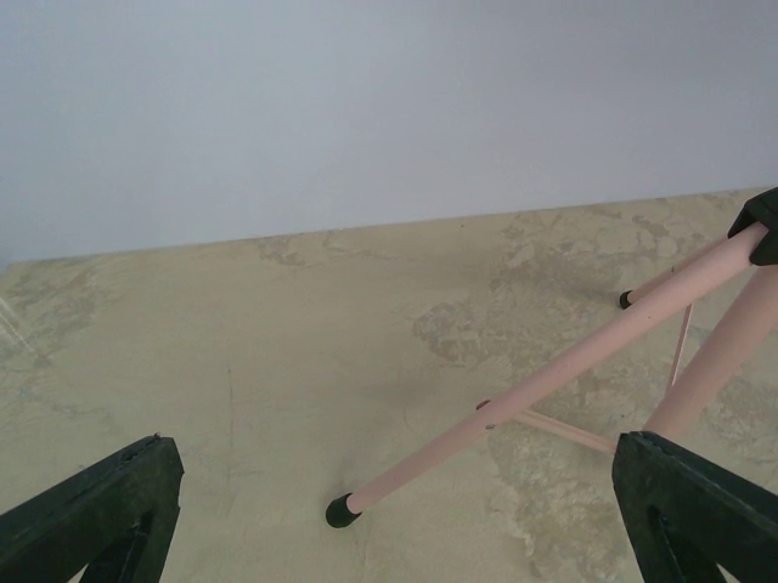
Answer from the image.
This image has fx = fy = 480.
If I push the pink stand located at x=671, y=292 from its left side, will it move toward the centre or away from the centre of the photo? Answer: away from the centre
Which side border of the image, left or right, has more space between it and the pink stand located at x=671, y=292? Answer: left
